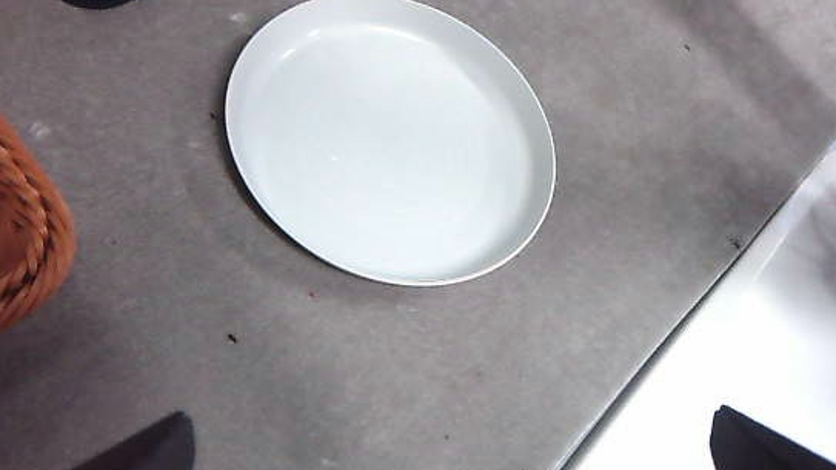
If you pull the wicker basket at pixel (10,216) toward the centre of the photo, on which side of it are you, left or right?

right

Would the test x > width / 2 evaluate to true for the wicker basket at pixel (10,216)?

no

